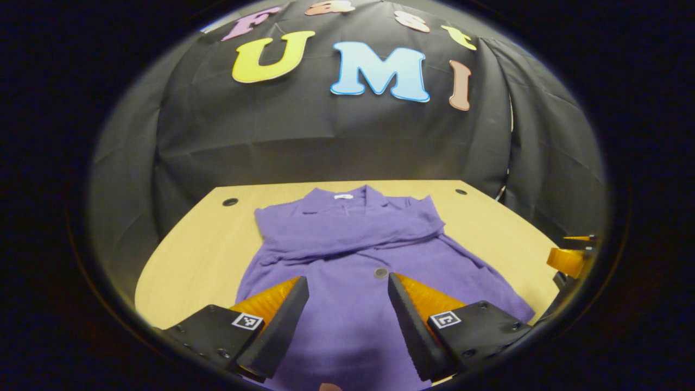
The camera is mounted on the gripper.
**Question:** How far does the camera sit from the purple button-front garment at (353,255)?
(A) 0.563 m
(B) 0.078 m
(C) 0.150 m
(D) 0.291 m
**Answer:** (D)

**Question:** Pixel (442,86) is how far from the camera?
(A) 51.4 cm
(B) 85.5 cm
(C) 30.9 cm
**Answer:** (A)

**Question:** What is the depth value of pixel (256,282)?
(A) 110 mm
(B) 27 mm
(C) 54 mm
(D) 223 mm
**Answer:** (D)

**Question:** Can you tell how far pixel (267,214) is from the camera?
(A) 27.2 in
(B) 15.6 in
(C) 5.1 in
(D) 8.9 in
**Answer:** (B)

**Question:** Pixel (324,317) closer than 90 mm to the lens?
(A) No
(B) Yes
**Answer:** (A)

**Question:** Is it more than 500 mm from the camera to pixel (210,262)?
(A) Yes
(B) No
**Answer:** (B)

